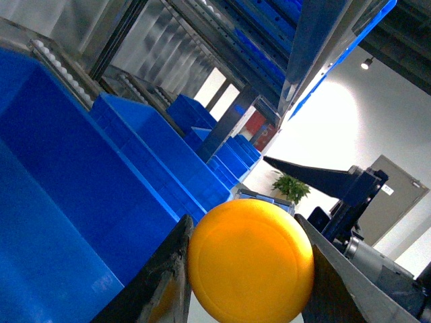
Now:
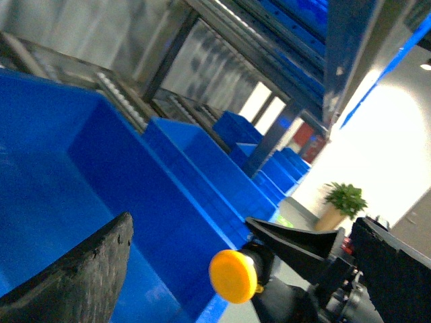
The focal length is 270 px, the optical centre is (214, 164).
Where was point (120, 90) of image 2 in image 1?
[63, 62]
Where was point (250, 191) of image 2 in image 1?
[205, 176]
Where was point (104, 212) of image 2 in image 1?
[42, 197]
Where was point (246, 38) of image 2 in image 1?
[205, 17]
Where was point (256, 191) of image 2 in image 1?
[210, 176]
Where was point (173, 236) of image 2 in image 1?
[124, 221]
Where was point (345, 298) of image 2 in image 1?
moved
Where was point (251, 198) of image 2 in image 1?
[205, 182]
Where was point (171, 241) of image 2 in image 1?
[121, 227]
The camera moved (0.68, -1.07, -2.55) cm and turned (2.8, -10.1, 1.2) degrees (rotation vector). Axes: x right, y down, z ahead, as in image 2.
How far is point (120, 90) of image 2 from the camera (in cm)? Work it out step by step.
In image 1: (63, 62)
Lens distortion: small
With the camera's turn undone = (63, 62) rotated by (-2.8, 10.1, -1.2) degrees = (121, 86)
Parallax in y = 86 - 90 = -4 px, too small to triangulate
Estimated depth ~ 121.2 cm
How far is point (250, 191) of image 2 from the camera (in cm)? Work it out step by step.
In image 1: (205, 176)
Lens distortion: small
With the camera's turn undone = (205, 176) rotated by (-2.8, 10.1, -1.2) degrees = (253, 189)
Parallax in x = 253 - 250 = 3 px, too small to triangulate
Estimated depth ~ 97.4 cm
